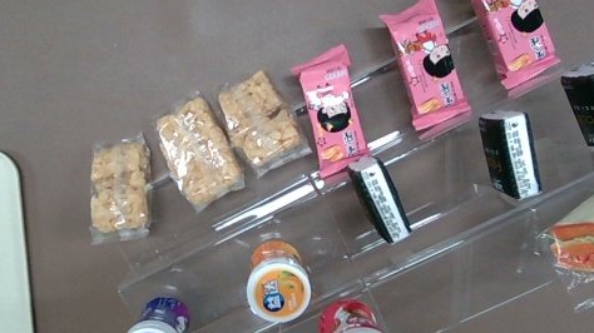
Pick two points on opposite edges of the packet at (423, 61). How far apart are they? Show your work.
Physical size: about 11.8 cm
Opposite edges: (407, 9), (443, 121)
Apparent size = sqrt((443 - 407)^2 + (121 - 9)^2) = 118 px
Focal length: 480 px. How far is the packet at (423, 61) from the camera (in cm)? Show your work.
Depth = focal length * physical size / apparent size = 480 * 11.8 / 118 = 48.0 cm
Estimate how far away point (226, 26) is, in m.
0.533
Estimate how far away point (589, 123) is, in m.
0.436
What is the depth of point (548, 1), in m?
0.521
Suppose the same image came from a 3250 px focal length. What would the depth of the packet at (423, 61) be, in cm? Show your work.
Depth = focal length * physical size / apparent size = 3250 * 11.8 / 118 = 325.0 cm
